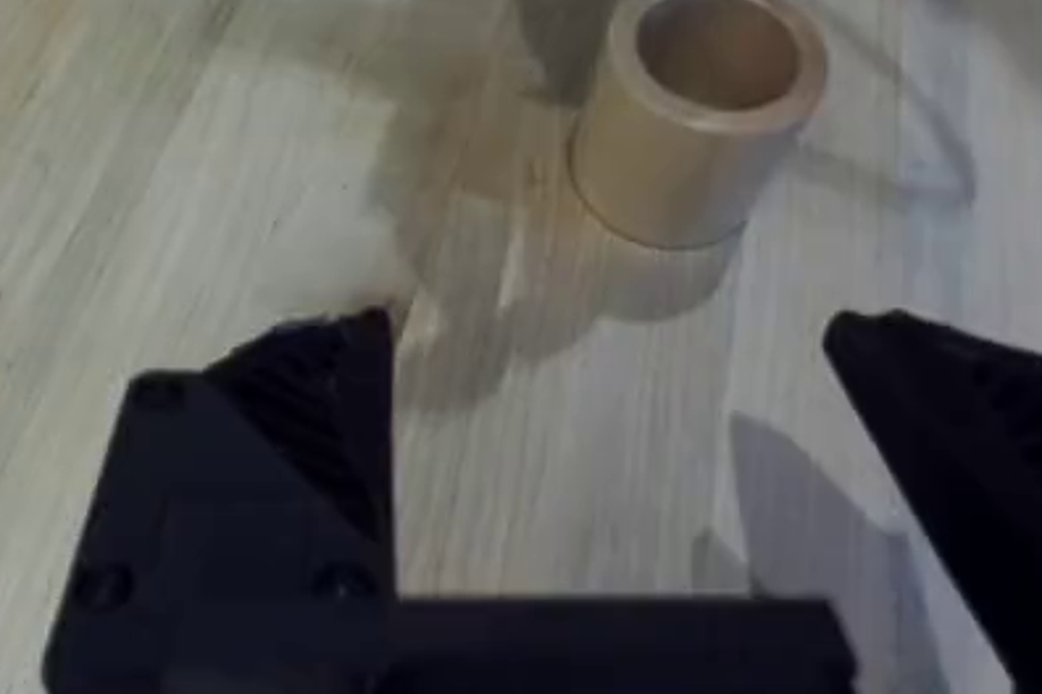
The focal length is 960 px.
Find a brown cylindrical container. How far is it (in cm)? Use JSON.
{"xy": [714, 64], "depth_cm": 28.7}
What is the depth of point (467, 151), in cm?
31.0
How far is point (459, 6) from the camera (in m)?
0.343
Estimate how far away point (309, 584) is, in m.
0.119
